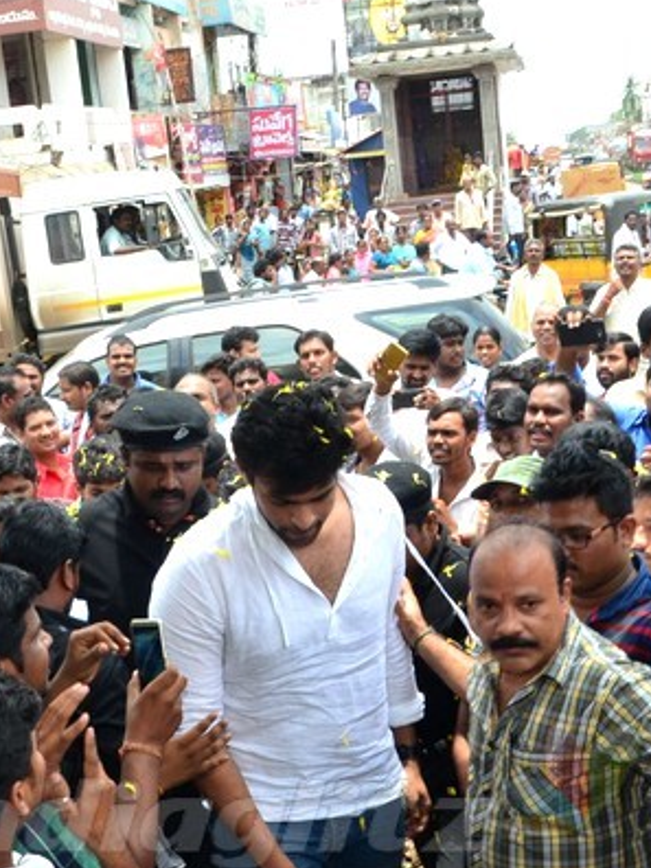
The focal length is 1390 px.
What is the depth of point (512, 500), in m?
4.11
